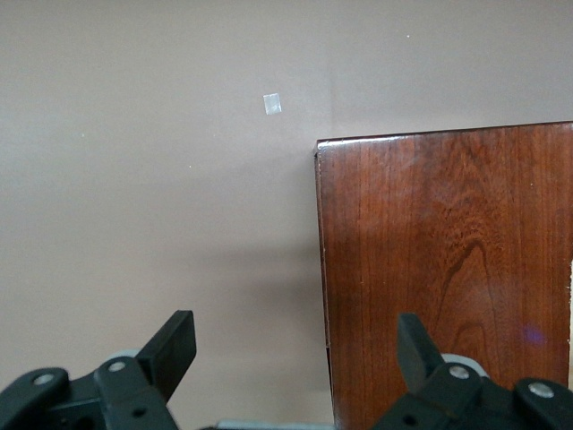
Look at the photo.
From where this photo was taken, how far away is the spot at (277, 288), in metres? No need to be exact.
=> Approximately 0.58 m.
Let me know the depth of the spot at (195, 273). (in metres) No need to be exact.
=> It's 0.58 m away.
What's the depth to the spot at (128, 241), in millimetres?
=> About 580 mm.
